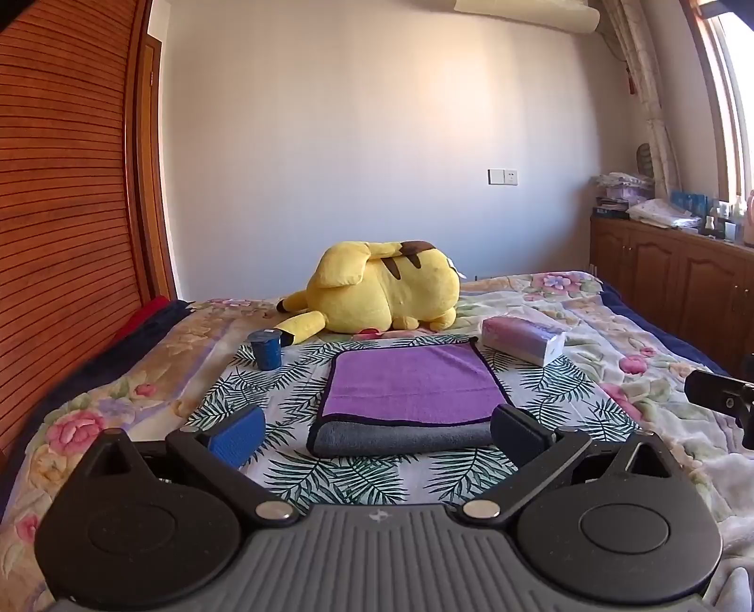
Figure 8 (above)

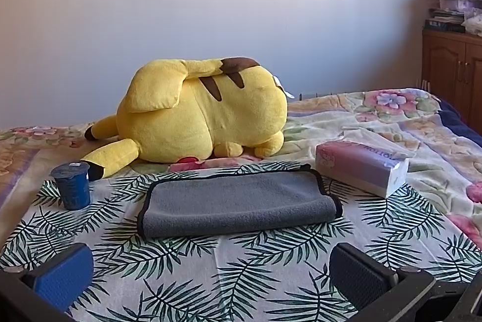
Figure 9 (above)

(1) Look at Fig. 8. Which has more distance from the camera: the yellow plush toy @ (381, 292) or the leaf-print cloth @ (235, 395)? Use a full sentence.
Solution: Out of the leaf-print cloth @ (235, 395) and the yellow plush toy @ (381, 292), the one further from the camera is the yellow plush toy.
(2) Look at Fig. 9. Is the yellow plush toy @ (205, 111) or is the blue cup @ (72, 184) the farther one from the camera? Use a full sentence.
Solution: Of the pair the yellow plush toy @ (205, 111) and the blue cup @ (72, 184), the one farther out is the yellow plush toy.
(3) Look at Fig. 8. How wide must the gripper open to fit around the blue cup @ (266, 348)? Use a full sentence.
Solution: For the blue cup @ (266, 348), the width is 5.7 cm.
